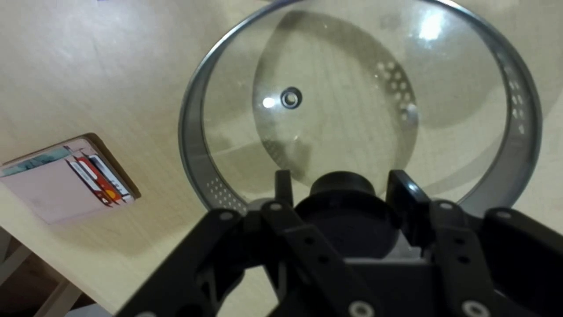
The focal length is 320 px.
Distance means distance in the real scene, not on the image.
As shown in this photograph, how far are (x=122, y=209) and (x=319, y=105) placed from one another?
235 millimetres

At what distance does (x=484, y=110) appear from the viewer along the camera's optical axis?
0.26 m

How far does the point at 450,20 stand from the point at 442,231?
190 millimetres

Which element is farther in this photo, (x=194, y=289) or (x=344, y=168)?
(x=344, y=168)

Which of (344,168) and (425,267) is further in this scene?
(344,168)

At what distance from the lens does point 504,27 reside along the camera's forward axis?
230mm

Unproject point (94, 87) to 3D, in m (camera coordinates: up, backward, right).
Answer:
(0.060, -0.268, -0.157)

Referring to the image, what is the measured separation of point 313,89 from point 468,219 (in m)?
0.17

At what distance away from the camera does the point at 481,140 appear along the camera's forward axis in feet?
0.90

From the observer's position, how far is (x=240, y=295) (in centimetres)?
41.4

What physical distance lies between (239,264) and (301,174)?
0.19m

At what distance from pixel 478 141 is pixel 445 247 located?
22.0 centimetres

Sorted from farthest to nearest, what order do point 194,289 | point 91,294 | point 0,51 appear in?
point 91,294
point 0,51
point 194,289

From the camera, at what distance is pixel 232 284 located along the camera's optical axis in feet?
0.38

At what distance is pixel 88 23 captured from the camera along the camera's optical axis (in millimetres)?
241

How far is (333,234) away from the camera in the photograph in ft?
0.49

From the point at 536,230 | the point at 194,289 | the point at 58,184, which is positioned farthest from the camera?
the point at 58,184

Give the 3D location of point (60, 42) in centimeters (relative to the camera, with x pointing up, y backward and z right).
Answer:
(9.0, -24.9, -17.2)

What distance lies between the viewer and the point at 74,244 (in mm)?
378

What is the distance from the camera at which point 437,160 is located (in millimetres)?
286

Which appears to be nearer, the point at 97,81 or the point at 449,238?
the point at 449,238

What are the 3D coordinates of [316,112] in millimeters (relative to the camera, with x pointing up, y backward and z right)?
(40, -272, 27)

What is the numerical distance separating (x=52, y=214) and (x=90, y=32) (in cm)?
20.8
